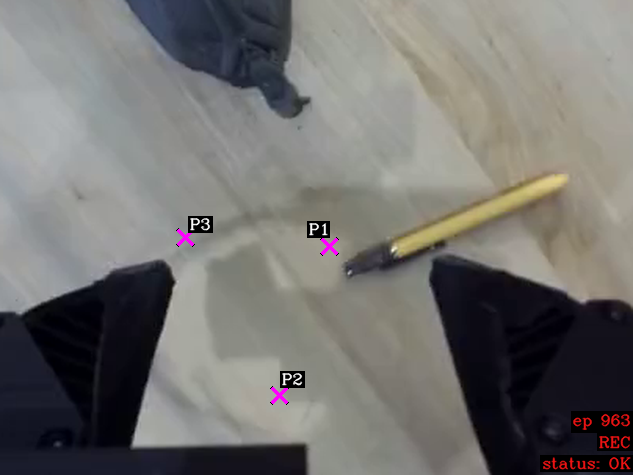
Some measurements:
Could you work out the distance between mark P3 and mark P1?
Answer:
That's roughly 91 millimetres.
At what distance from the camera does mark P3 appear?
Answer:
Roughly 359 millimetres from the viewpoint.
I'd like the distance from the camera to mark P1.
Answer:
360 millimetres or so.
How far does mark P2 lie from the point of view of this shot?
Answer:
370 millimetres or so.
